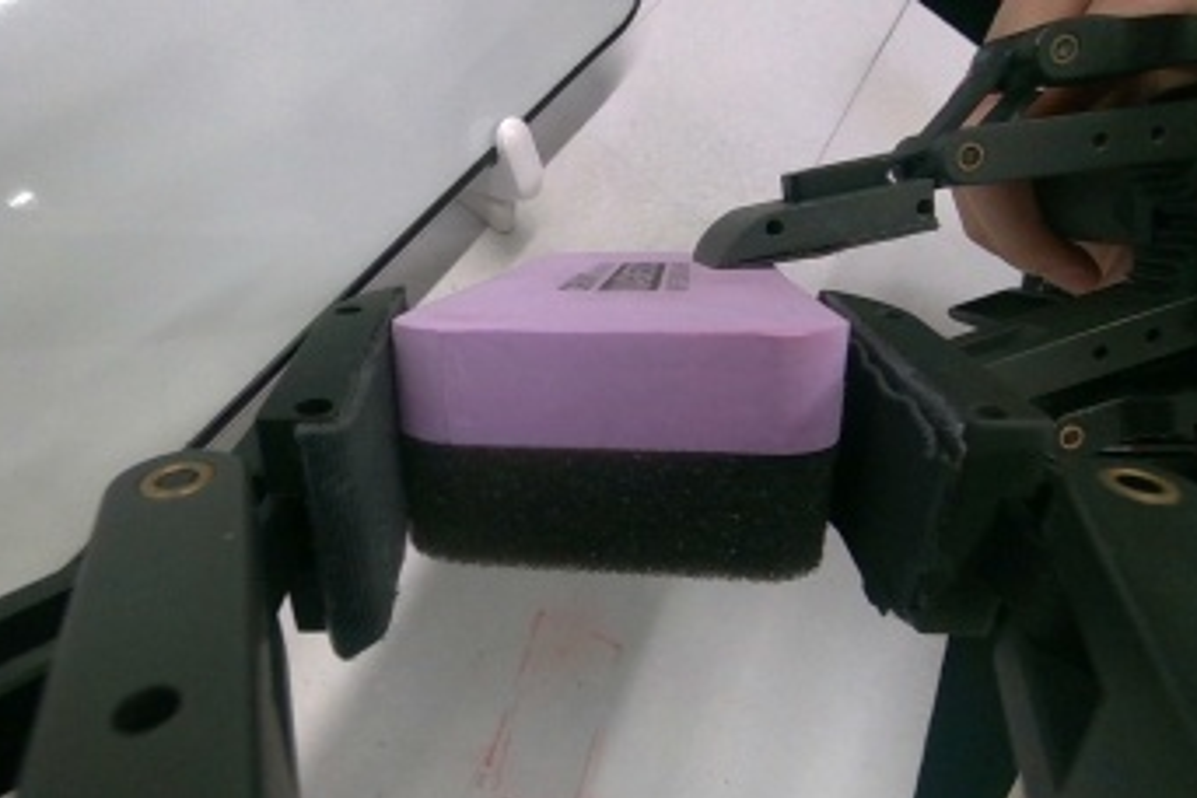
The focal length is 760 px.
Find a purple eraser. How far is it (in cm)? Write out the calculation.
Location: (607, 351)
Edge pixels: (396, 347), (840, 358)
Size in the image = √((840 − 396)² + (358 − 347)²) = 444 px
Physical size ≈ 5.1 cm
Depth = focal length × physical size ÷ size in the image = 760 × 5.1 ÷ 444 = 8.7 cm
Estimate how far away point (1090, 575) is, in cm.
6.3
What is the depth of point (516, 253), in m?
0.234
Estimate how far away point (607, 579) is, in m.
0.199
